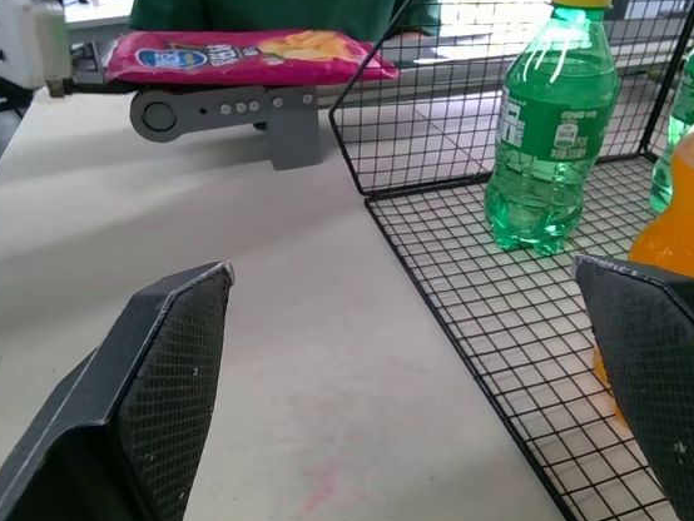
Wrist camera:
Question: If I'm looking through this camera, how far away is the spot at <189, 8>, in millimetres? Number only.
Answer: 695

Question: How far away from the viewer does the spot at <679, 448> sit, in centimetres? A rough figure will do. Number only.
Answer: 7

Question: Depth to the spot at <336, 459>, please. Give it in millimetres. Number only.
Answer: 210

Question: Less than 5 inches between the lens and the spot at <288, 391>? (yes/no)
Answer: no

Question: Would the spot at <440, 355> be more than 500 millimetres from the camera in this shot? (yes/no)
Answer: no

